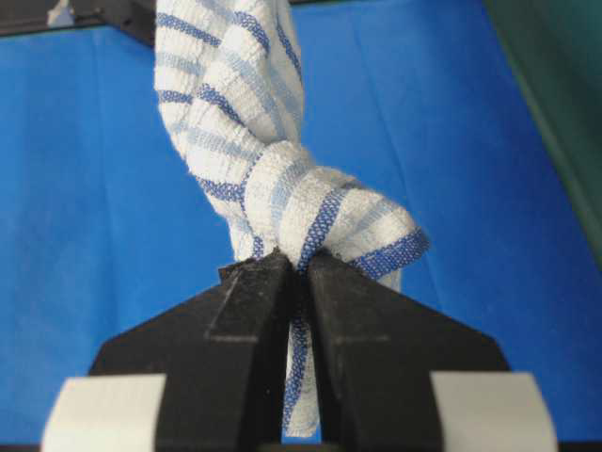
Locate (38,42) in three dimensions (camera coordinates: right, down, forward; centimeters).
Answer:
(-22.1, -16.4, 52.2)

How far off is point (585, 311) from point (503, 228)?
3.37 inches

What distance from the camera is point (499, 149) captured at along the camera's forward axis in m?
0.504

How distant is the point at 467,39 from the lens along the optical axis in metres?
0.536

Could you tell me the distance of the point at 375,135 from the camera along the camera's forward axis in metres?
0.506

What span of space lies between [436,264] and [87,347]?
0.872ft

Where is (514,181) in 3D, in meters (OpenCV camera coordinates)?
(0.177, -0.043, 0.496)

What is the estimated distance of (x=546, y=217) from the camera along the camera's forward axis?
0.487 m

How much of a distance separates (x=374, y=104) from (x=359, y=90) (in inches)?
0.68

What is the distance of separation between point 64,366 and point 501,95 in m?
0.410

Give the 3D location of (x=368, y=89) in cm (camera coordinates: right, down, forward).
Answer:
(6.1, -12.4, 52.2)

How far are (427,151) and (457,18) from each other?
0.442 feet

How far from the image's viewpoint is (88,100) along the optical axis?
503 millimetres

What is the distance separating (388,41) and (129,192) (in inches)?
10.22

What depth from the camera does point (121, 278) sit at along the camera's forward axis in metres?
0.459

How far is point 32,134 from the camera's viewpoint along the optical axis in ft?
1.618

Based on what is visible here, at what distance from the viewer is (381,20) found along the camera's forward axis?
546 mm

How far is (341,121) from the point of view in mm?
508
